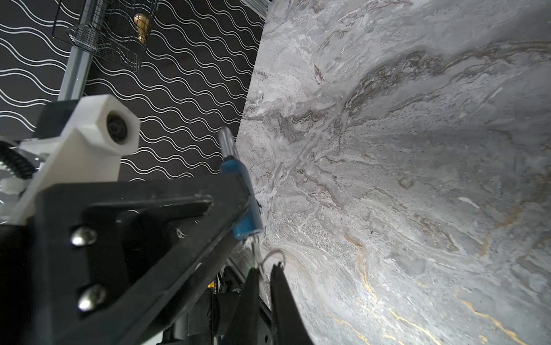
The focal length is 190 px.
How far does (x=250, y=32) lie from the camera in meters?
0.662

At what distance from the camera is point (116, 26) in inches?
18.23

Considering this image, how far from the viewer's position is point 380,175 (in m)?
0.237

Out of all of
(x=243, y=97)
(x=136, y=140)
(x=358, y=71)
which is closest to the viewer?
(x=136, y=140)

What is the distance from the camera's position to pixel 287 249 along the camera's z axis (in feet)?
1.101

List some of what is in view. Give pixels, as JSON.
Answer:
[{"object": "thin silver key", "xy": [255, 249]}, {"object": "little wire ring", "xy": [274, 251]}]

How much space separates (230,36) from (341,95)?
489 millimetres

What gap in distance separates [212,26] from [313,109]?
1.511 ft

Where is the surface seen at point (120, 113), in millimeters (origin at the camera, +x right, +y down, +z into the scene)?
(-99, -34, 132)

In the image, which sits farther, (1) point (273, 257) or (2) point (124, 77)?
(2) point (124, 77)

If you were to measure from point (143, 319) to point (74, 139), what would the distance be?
4.11 inches

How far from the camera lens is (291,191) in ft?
1.170

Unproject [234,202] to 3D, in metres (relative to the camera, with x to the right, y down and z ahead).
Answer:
(-0.014, 0.014, 0.084)

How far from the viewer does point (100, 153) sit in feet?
0.408

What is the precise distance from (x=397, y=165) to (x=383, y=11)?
0.218 m

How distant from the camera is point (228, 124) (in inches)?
25.65

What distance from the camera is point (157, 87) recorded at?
1.730 feet

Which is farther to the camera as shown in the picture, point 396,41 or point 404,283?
point 396,41
